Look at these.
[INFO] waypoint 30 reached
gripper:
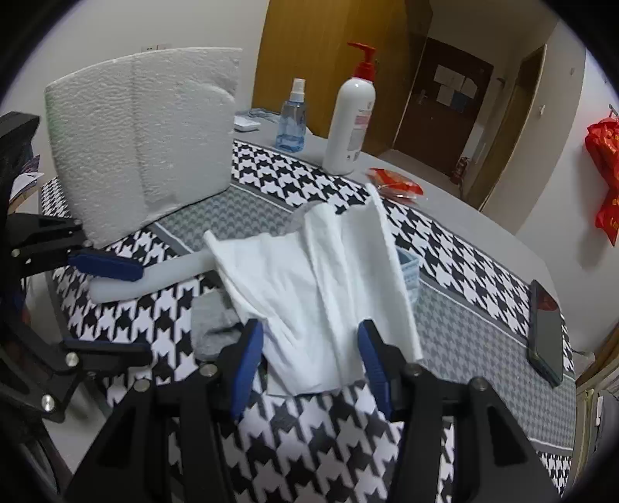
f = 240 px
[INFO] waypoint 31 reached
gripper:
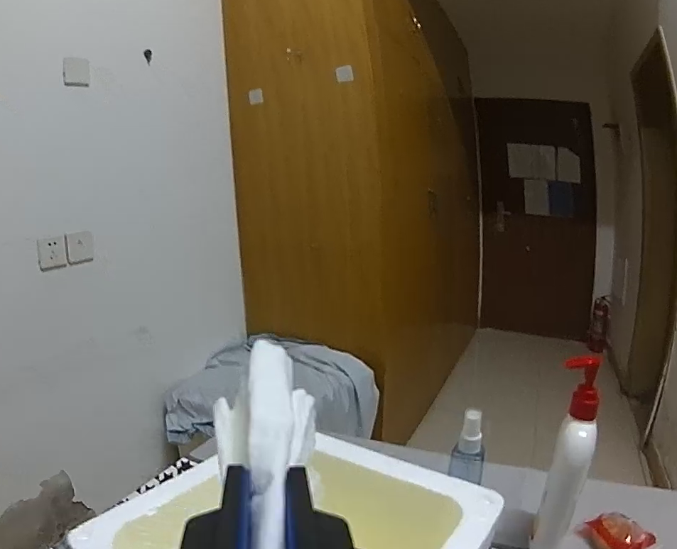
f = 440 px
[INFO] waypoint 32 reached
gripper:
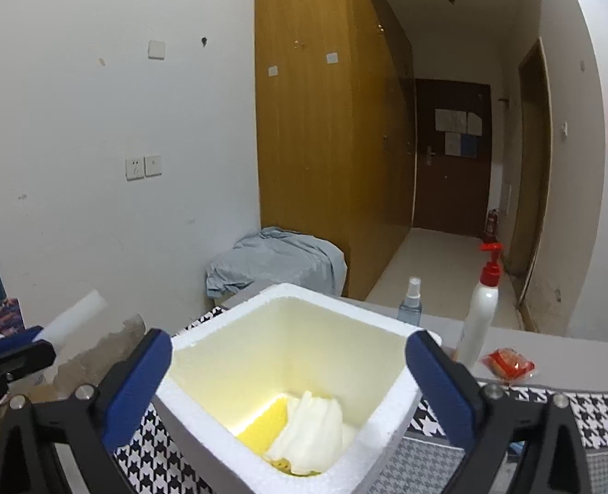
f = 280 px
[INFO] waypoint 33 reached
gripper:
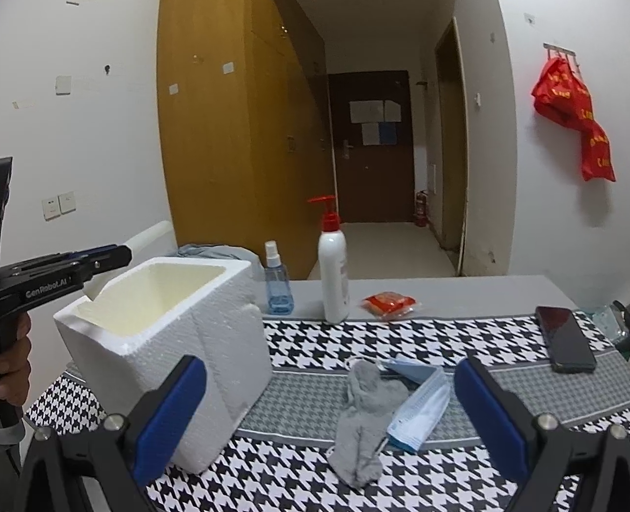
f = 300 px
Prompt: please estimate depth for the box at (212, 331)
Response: Estimated at 10.0 inches.

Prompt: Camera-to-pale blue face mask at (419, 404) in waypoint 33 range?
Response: Looks like 10.5 inches.

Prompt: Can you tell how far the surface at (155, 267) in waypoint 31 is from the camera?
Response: Depth: 51.3 inches.

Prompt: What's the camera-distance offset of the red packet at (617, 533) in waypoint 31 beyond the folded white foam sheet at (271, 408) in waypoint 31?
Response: Approximately 7.3 inches.

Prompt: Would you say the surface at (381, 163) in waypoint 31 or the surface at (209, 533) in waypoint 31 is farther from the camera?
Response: The surface at (381, 163) in waypoint 31.

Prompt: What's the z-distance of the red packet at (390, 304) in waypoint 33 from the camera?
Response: About 18.5 inches from the camera.

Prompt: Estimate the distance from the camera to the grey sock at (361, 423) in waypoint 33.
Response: Maybe 10.8 inches.

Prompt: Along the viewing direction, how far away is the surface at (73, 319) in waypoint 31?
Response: Looks like 40.3 inches.

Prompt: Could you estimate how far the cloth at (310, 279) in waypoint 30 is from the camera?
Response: About 5.5 inches from the camera.

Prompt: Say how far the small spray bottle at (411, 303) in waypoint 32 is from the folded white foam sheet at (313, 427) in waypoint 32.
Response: It comes to 9.2 inches.

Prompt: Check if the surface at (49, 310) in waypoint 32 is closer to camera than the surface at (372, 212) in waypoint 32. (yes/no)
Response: yes

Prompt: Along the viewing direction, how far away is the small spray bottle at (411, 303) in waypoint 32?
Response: Roughly 15.0 inches from the viewpoint.

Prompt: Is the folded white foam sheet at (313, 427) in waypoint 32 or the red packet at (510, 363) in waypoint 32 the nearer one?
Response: The closer one is the folded white foam sheet.

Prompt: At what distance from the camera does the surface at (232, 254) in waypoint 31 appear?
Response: I'd estimate 65.2 inches.

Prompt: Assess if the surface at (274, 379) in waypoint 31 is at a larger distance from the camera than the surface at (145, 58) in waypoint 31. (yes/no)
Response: no

